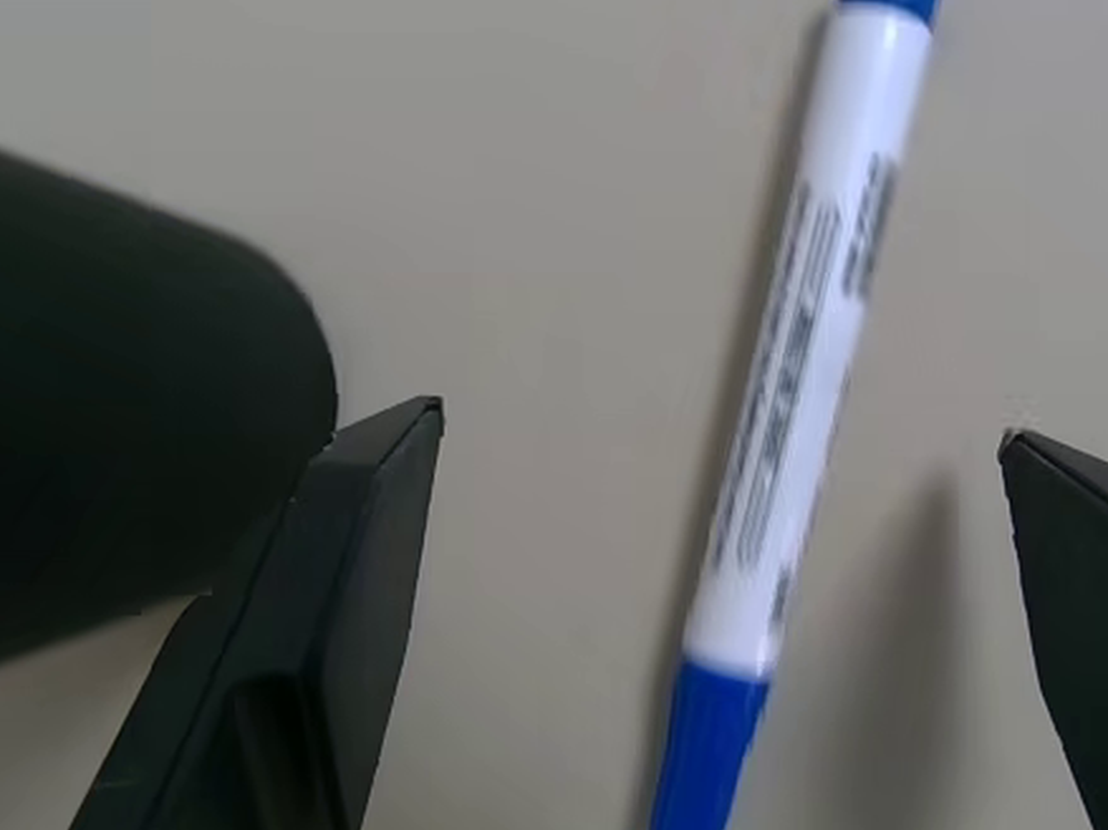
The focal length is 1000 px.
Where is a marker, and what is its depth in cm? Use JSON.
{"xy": [879, 29], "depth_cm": 13.9}
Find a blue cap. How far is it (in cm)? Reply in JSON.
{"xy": [718, 707], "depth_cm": 14.6}
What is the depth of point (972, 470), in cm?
14.7
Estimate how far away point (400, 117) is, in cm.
16.7
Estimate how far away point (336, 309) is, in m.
0.171
